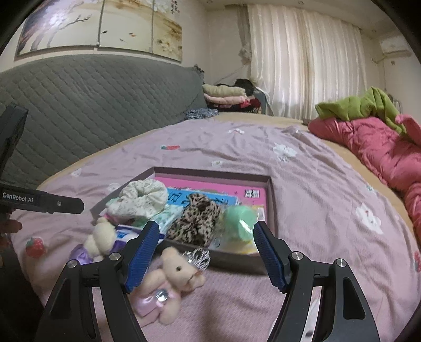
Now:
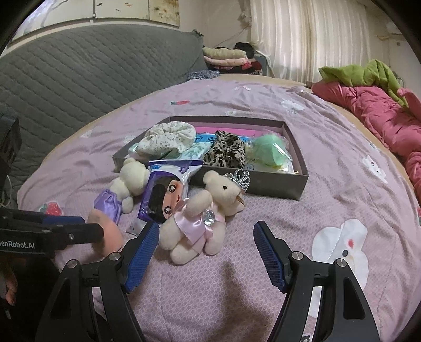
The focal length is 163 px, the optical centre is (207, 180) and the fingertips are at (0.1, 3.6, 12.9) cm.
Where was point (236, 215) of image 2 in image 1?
[194, 290]
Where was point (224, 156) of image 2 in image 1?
[191, 227]
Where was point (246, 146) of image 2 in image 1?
[221, 211]
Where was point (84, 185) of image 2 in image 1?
[65, 230]
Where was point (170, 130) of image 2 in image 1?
[143, 191]
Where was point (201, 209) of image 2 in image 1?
[152, 289]
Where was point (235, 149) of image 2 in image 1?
[202, 222]
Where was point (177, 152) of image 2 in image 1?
[144, 218]
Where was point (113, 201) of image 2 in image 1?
[85, 257]
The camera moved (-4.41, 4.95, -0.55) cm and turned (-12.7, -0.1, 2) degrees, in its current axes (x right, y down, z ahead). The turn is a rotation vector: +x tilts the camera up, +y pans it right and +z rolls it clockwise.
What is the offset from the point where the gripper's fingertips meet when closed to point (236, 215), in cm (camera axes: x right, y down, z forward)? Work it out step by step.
Same point in image 1: (194, 290)
Lens distortion: large, but it mostly cancels out here
Without the rotation = (194, 290) rotated by (12.7, 0.1, -2) degrees = (199, 244)
Shift in x = 199 - 236 = -37 px
Pixels from centre = 199 - 207 = -8 px
Depth = (focal length × move right - pixels from centre × move ahead) / shift = (163 × (-4.41) - (-8) × (-0.55)) / (-37) = (-718.83 - 4.4) / (-37) = -723.23 / (-37) = 19.5 cm
Right of the camera ≈ 3.5 cm
Down from the camera ≈ 4.4 cm
Offset = (right, down, depth) - fingertips = (3.5, 4.4, 19.5) - (0.1, 3.6, 12.9) = (3.4, 0.8, 6.6) cm
Is that point where the fingertips would close? no
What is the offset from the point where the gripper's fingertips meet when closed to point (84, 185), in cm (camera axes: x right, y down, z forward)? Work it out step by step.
Same point in image 1: (65, 230)
Lens distortion: too large to triangulate
Estimated depth ≈ 24.2 cm
Right of the camera ≈ -23.4 cm
Down from the camera ≈ 1.0 cm
Offset = (right, down, depth) - fingertips = (-23.4, 1.0, 24.2) - (0.1, 3.6, 12.9) = (-23.5, -2.6, 11.3) cm
Is that point where the fingertips would close? no
